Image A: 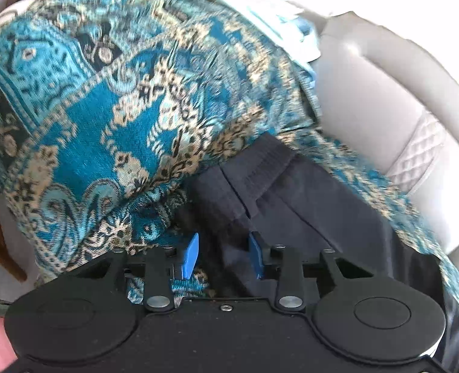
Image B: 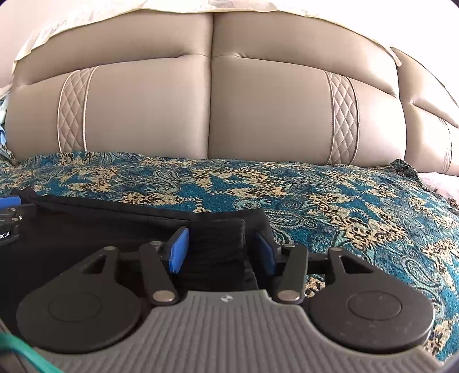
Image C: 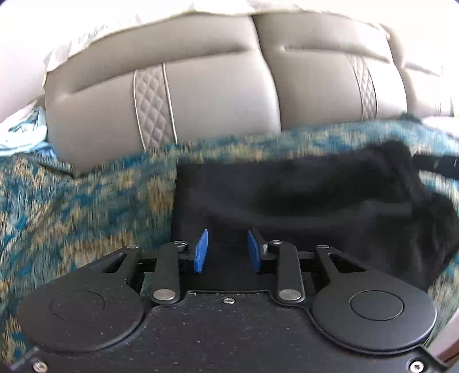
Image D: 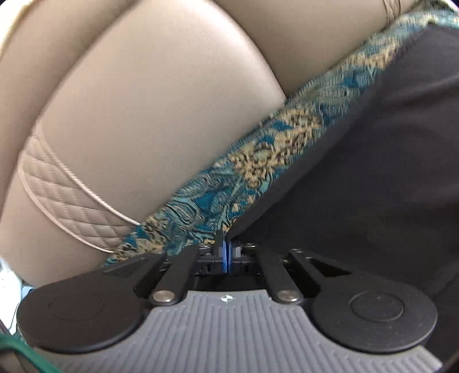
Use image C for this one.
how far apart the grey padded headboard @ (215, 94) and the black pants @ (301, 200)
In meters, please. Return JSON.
{"value_m": 0.398}

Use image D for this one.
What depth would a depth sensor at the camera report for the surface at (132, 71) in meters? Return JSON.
{"value_m": 0.221}

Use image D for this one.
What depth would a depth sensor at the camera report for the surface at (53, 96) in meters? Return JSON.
{"value_m": 0.214}

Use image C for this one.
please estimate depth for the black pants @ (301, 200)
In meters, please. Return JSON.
{"value_m": 0.212}

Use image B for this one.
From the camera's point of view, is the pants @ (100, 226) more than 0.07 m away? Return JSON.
{"value": true}

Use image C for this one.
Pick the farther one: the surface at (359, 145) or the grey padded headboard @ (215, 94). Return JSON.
{"value": "grey padded headboard @ (215, 94)"}

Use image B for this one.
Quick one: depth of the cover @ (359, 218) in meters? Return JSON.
{"value_m": 0.229}

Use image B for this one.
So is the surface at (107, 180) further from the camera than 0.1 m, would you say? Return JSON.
{"value": true}

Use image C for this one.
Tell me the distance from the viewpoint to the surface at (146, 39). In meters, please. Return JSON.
{"value_m": 0.468}

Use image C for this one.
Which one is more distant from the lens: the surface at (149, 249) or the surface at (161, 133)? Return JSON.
{"value": "surface at (161, 133)"}

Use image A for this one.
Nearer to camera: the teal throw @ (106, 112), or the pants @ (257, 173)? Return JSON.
{"value": "teal throw"}

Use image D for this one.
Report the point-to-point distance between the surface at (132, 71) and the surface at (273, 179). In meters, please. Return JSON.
{"value_m": 0.210}

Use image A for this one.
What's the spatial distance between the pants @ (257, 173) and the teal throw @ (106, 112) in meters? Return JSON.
{"value_m": 0.145}

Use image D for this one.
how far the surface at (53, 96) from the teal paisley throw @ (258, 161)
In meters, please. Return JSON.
{"value_m": 0.303}

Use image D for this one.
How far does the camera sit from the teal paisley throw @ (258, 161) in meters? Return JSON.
{"value_m": 0.235}

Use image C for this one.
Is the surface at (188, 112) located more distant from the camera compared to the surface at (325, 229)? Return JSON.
{"value": true}

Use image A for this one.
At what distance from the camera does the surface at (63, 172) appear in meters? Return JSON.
{"value_m": 0.122}

